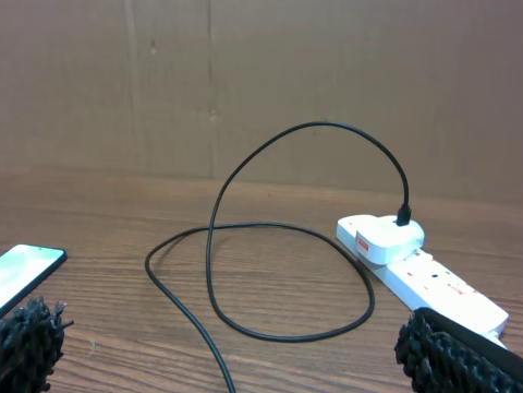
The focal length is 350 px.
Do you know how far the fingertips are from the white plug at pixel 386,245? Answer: about 0.316 m
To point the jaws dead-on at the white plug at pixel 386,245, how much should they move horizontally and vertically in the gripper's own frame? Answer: 0.153 m right, 0.130 m down
